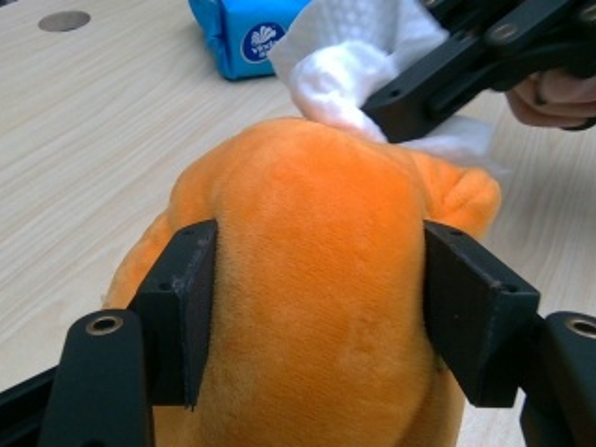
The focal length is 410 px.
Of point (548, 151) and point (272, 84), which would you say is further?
point (272, 84)

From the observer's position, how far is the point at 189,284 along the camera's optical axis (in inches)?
2.76

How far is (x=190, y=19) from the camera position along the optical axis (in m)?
0.400

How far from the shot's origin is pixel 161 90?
1.045 ft

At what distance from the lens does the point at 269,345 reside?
83 millimetres

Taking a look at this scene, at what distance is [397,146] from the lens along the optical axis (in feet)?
0.412

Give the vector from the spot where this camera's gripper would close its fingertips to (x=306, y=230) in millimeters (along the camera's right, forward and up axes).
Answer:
(-3, -26, 6)

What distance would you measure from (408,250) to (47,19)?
463 mm

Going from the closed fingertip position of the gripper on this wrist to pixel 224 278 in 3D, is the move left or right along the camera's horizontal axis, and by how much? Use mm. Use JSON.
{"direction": "left", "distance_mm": 21}

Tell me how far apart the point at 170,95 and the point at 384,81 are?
235 mm

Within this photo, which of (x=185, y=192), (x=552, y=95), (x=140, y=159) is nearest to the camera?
(x=185, y=192)

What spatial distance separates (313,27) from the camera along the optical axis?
128 millimetres

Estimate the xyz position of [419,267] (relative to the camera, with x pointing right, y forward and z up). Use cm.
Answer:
(2.8, 9.3, -1.0)

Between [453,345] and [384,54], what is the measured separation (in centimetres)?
8.7

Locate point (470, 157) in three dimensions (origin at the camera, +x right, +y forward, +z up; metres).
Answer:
(0.056, 0.134, 0.022)

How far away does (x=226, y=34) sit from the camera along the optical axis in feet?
0.986

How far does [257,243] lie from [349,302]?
2.3cm

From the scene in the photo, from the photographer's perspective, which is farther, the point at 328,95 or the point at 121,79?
the point at 121,79

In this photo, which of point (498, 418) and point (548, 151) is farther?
point (548, 151)

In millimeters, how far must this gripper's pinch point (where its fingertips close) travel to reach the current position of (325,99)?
43

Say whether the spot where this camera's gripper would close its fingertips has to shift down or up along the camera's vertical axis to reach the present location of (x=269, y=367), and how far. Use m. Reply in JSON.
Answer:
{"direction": "down", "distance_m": 0.022}

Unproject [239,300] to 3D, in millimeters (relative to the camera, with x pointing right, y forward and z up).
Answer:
(-13, 86, -17)

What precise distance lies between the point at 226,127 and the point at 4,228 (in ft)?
0.499

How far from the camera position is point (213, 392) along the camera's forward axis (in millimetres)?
85

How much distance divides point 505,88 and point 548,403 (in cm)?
10.0

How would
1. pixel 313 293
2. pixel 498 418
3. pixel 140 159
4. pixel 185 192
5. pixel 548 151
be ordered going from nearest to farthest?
pixel 313 293 < pixel 185 192 < pixel 498 418 < pixel 140 159 < pixel 548 151

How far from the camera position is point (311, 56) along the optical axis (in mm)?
123
